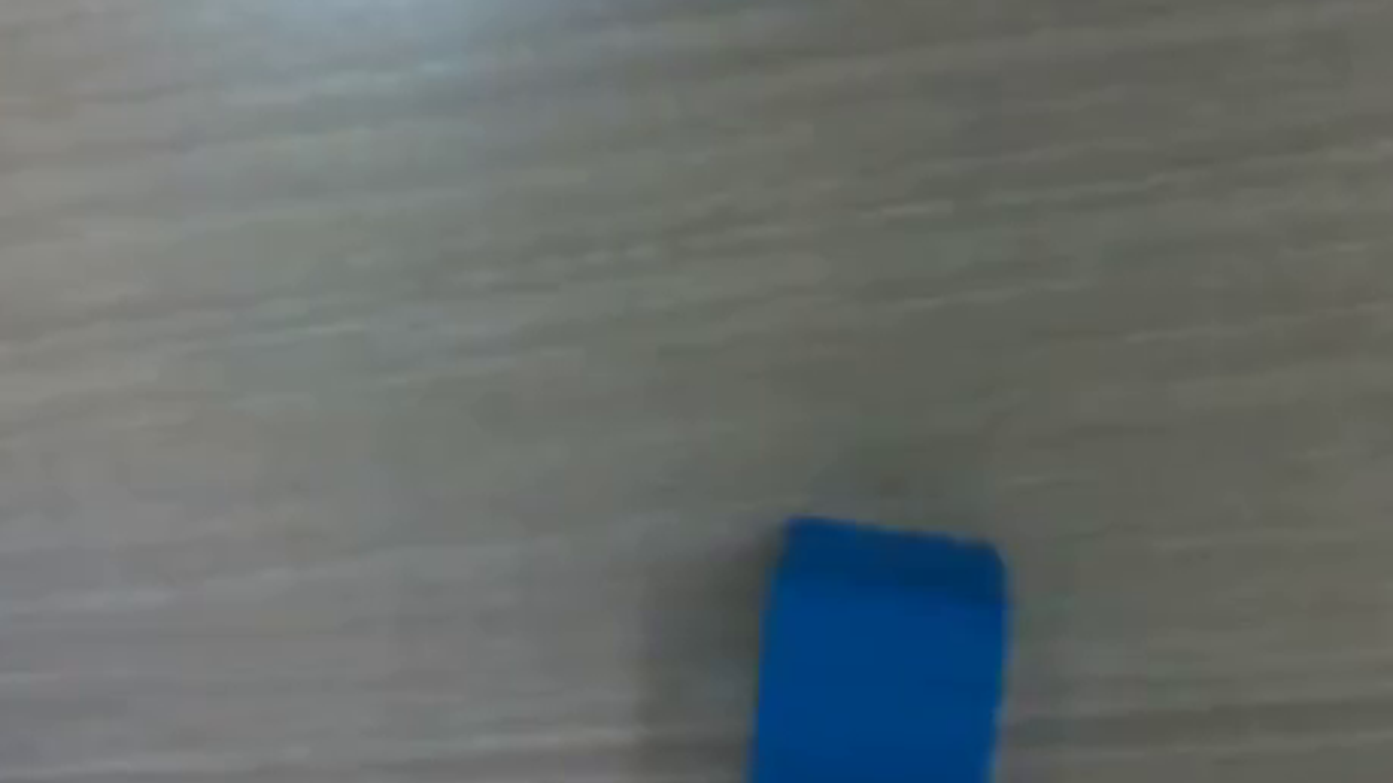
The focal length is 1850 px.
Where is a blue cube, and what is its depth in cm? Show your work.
Location: (881, 620)
Edges: (763, 660), (998, 687)
Apparent span = sqrt((998 - 763)^2 + (687 - 660)^2) = 237 px
Physical span ≈ 2.5 cm
Depth = focal length * physical span / apparent span = 1850 * 2.5 / 237 = 19.5 cm
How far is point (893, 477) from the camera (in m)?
0.22
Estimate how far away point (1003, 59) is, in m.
0.21
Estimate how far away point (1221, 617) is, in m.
0.22
